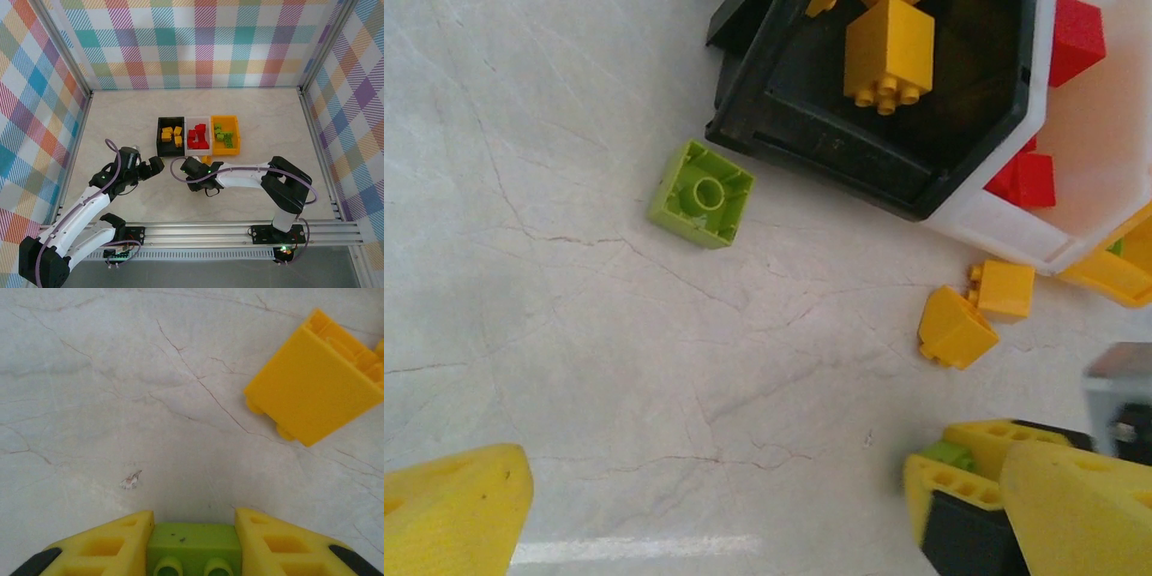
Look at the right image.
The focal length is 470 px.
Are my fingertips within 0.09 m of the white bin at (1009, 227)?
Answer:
no
